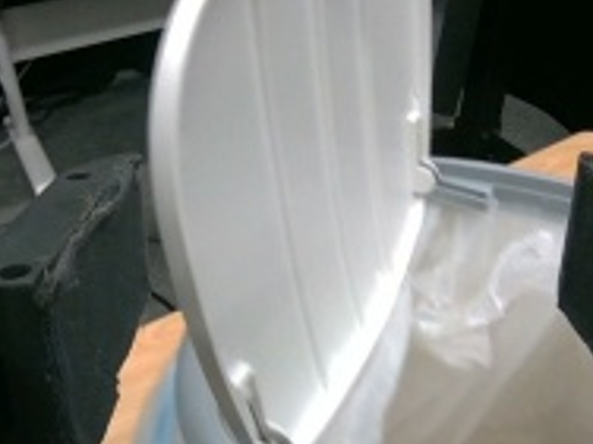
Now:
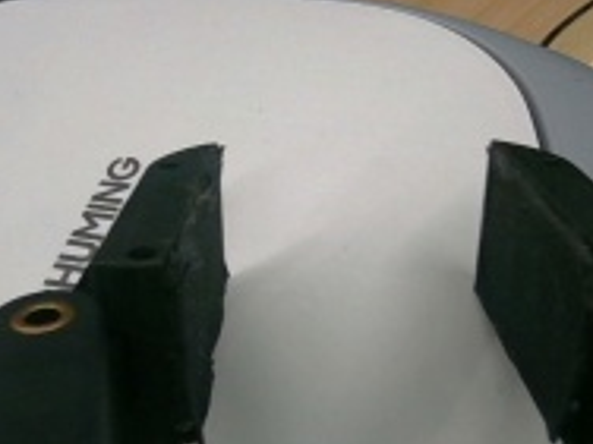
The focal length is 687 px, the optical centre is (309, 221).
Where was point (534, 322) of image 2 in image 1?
on the gripper
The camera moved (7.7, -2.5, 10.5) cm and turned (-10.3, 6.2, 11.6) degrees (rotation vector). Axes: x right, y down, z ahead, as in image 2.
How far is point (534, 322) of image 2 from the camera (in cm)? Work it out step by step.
Match in image 1: it moves with the camera, so can't triangulate
Estimated depth ≈ 9.2 cm
